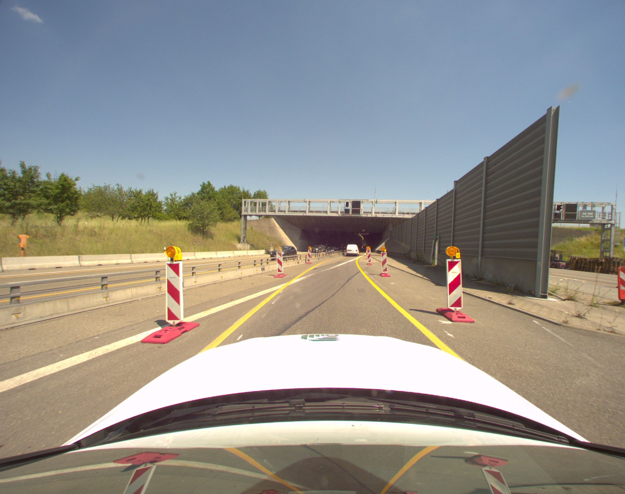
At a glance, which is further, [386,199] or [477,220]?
[386,199]

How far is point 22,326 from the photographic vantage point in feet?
15.0

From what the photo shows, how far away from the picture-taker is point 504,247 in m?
9.38

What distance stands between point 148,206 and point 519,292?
3811cm

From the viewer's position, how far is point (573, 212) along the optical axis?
3149 centimetres

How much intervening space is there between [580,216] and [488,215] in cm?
3441

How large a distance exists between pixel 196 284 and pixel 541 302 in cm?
1111

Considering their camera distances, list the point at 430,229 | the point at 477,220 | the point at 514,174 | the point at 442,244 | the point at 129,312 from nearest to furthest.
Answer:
the point at 129,312
the point at 514,174
the point at 477,220
the point at 442,244
the point at 430,229

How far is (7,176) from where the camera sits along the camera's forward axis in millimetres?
18463

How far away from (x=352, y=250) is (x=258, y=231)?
27673 millimetres

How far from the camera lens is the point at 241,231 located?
48725mm

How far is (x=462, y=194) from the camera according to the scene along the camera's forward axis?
14.0m

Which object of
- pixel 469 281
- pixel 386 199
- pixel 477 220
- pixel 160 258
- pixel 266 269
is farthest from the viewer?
pixel 386 199

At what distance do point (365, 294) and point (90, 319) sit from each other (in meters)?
6.94

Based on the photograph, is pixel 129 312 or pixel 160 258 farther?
pixel 160 258

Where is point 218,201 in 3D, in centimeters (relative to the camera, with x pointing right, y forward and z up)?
(-1956, 4639, 869)

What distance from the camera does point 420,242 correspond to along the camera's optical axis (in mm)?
25393

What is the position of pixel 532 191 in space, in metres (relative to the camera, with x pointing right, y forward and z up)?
(7.23, 7.86, 1.80)

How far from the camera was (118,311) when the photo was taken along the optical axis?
5657 mm

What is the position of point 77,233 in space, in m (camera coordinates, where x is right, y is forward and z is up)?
(-21.99, 21.49, 1.13)

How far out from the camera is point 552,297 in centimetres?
711

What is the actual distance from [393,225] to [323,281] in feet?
165

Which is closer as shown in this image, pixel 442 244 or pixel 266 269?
pixel 266 269
